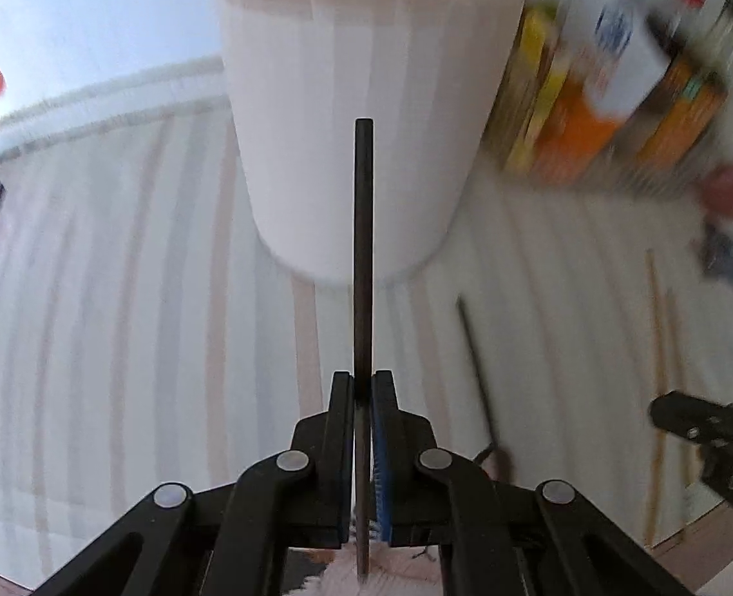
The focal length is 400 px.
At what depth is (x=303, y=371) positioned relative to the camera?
25.9 centimetres

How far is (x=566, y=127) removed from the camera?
0.897 feet

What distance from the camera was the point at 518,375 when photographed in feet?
0.88

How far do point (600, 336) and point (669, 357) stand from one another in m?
0.09

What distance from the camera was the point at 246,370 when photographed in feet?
0.84

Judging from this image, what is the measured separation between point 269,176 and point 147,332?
0.15 m

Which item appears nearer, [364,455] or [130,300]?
[364,455]

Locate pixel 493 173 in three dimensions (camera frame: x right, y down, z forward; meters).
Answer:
(0.118, -0.113, 0.338)

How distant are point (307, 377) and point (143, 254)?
16.9 centimetres

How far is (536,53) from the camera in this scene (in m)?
0.23

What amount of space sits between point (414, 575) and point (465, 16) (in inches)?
11.82

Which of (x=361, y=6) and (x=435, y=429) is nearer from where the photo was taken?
(x=361, y=6)

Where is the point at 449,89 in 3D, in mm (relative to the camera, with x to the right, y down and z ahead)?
(36, -89, 150)

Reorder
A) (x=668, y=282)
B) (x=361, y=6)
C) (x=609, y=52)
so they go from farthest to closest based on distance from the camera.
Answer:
1. (x=668, y=282)
2. (x=609, y=52)
3. (x=361, y=6)

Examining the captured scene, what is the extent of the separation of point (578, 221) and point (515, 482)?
237 mm

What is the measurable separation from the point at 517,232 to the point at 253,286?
0.22 meters

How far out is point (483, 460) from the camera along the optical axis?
0.24 m

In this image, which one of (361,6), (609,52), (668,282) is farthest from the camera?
(668,282)

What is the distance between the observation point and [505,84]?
27.9 centimetres

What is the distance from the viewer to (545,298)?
0.29 m

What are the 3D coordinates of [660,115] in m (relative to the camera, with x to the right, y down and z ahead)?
(0.275, -0.165, 0.262)

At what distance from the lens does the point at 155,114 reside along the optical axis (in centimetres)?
34.3
